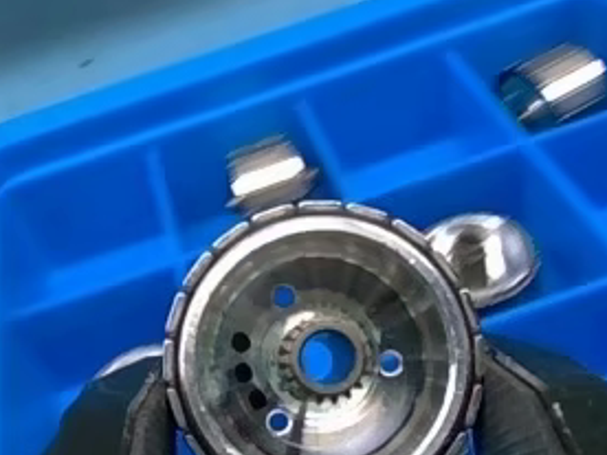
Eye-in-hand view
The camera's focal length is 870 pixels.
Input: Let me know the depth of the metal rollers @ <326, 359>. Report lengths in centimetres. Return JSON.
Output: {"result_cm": 11}
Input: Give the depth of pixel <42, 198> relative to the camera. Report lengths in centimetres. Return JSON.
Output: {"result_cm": 25}
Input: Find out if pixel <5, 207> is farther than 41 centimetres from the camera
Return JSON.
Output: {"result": false}
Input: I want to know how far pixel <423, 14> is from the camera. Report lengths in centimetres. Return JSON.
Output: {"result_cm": 26}
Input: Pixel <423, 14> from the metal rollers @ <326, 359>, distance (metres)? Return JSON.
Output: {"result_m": 0.17}
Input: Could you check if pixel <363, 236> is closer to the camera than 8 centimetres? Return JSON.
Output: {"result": false}
